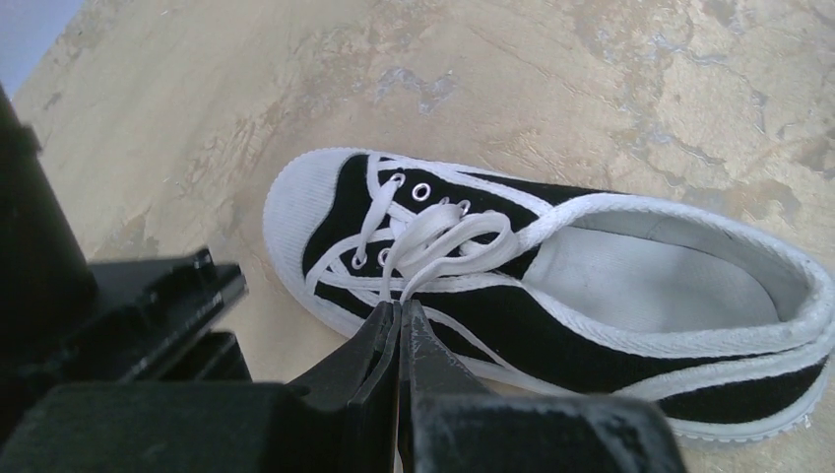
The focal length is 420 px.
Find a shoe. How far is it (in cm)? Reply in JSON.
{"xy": [593, 291], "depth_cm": 16.6}
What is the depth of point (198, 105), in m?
0.337
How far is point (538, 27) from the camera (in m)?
0.270
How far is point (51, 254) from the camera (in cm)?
8.5
